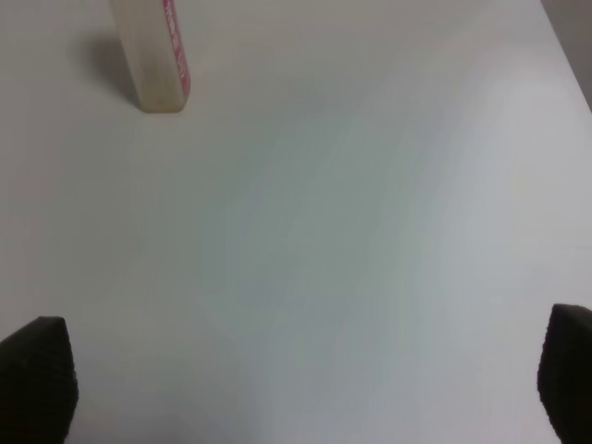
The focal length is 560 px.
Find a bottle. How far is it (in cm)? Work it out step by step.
Position in the image: (146, 23)
Edge pixels: (127, 59), (182, 47)
Size in the image = sqrt((182 - 127)**2 + (59 - 47)**2) = 56 px
Actual size ~ 4.7 cm
Distance from the camera = focal length * actual size / size in the image = 560 * 4.7 / 56 = 47.0 cm
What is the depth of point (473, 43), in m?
0.56
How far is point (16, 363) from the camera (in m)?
0.10
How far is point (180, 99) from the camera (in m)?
0.49
